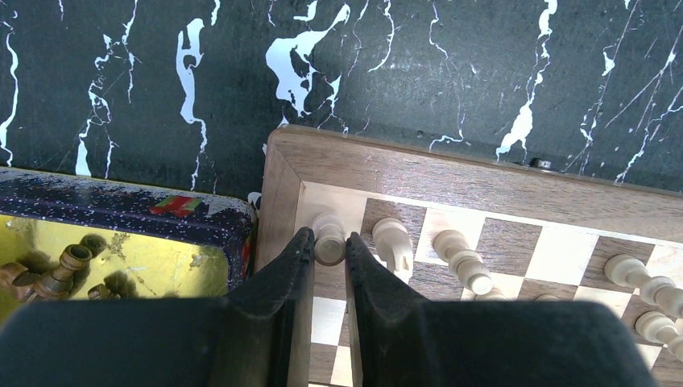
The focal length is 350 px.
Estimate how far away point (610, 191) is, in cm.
17.1
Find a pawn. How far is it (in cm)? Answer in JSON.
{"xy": [463, 260], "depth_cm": 15.2}
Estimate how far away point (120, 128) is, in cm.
18.8
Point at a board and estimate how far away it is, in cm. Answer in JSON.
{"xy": [546, 223], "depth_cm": 17.6}
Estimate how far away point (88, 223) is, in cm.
14.5
